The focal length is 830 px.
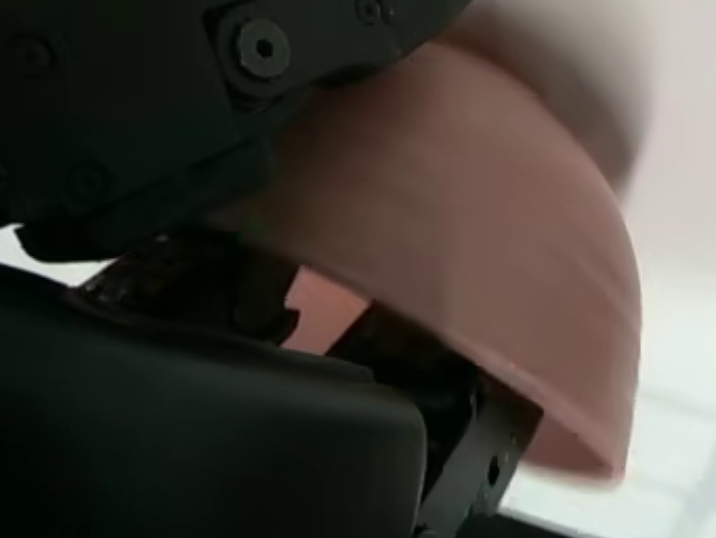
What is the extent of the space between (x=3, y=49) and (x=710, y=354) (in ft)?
0.741

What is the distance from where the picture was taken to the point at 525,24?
16.4 cm

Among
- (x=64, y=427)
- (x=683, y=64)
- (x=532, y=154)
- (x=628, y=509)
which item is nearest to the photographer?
(x=64, y=427)

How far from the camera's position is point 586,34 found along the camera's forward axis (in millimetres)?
159

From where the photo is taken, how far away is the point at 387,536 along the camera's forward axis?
0.085m

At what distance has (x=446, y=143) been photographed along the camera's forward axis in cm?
12.3

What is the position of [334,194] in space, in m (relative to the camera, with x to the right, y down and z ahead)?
(-0.003, -0.011, 0.117)

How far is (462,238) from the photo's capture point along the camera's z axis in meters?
0.119

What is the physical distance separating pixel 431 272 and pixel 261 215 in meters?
0.025

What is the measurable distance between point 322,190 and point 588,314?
0.049 m

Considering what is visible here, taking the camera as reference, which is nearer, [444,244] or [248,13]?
[248,13]

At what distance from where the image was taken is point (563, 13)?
0.158 m

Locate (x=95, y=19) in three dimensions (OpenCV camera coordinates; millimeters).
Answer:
(-26, -24, 82)

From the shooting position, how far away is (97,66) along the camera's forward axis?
0.083 meters

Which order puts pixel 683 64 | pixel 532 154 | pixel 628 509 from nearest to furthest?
pixel 532 154, pixel 683 64, pixel 628 509

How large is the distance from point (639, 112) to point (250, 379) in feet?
0.421

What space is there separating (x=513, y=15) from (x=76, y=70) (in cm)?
10.6

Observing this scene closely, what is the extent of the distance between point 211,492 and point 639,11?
0.400 feet

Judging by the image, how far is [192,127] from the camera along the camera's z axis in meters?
0.090

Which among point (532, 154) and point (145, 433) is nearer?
point (145, 433)

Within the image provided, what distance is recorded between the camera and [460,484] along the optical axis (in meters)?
0.112

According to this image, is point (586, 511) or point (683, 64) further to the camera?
point (586, 511)

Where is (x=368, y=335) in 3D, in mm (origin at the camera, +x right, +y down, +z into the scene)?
(2, 9, 118)
